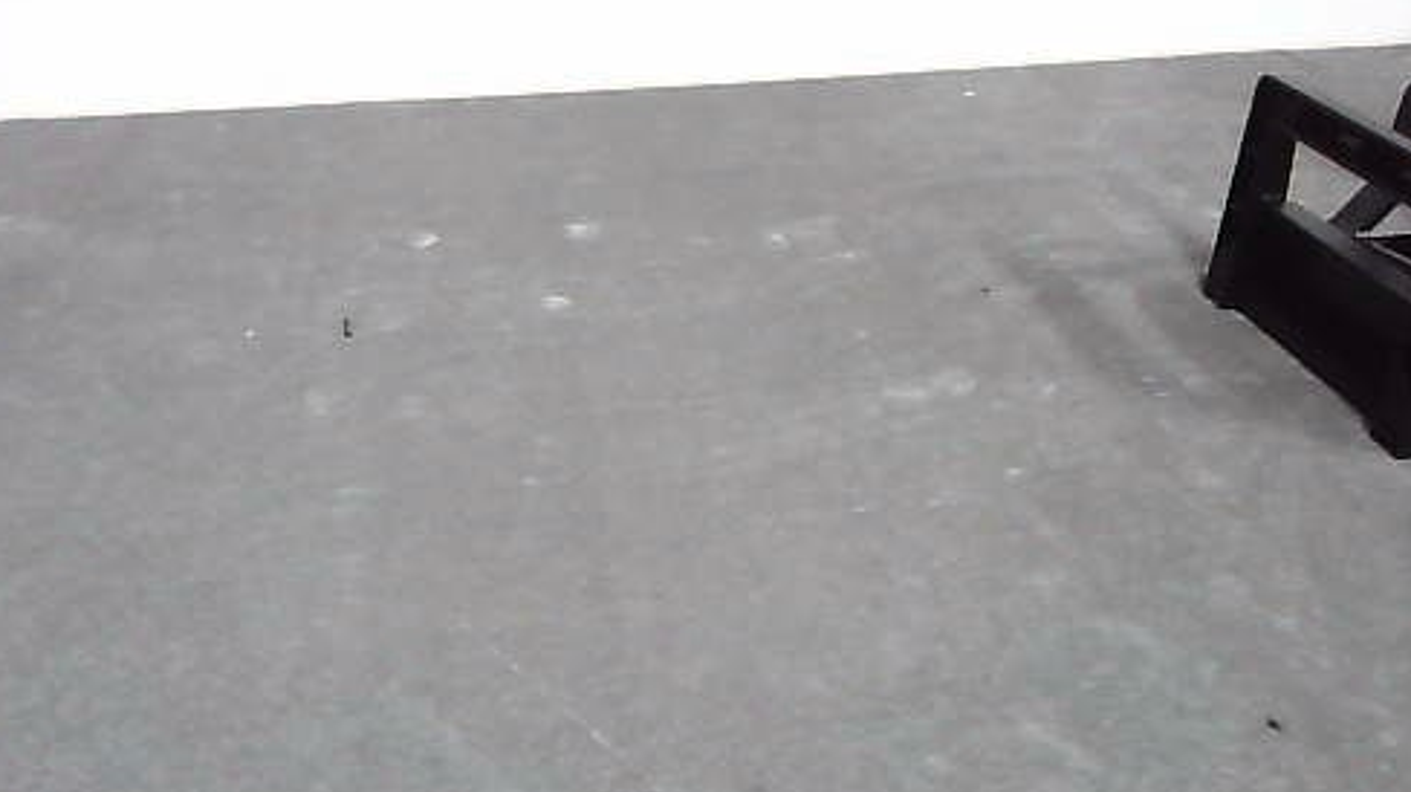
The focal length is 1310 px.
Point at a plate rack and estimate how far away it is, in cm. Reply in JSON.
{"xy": [1380, 250], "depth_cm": 42.1}
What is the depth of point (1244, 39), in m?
0.750
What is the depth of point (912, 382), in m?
0.434
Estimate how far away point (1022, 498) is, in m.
0.375
